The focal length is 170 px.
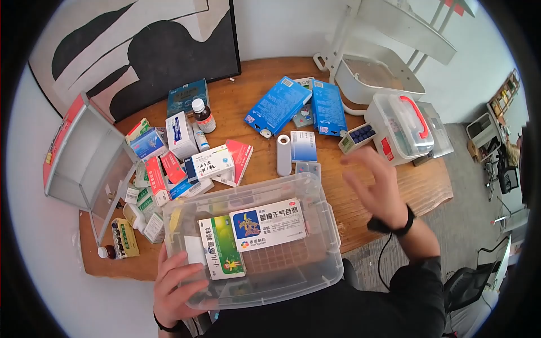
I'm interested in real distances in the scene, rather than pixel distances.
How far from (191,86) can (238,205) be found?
0.436 meters

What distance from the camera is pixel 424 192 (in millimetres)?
430

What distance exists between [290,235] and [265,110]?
331 mm

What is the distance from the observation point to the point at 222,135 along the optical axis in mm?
476

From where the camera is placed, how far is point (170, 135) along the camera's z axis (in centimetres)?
38.9

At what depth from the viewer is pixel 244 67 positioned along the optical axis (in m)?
0.581

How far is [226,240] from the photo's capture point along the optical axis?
0.336m

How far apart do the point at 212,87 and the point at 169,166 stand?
327 millimetres

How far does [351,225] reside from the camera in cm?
39.1

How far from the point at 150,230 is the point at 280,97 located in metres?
0.503

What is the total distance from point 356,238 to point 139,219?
1.901 ft

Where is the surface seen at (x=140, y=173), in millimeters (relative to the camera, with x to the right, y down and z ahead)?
(-371, 23, 390)

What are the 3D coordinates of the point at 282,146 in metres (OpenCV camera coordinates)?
(0.031, -0.049, 0.447)

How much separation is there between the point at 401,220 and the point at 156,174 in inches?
21.81

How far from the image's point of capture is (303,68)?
23.04 inches

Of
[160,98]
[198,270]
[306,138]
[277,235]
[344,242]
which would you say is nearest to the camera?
[198,270]

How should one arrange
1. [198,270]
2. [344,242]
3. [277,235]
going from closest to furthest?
[198,270] → [277,235] → [344,242]

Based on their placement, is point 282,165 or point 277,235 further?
point 282,165

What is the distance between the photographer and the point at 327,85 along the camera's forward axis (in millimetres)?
491

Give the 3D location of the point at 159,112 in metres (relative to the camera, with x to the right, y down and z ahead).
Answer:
(-0.401, -0.190, 0.505)

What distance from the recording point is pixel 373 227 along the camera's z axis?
307 mm

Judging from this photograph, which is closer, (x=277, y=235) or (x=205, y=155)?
(x=277, y=235)

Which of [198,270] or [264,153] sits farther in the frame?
[264,153]
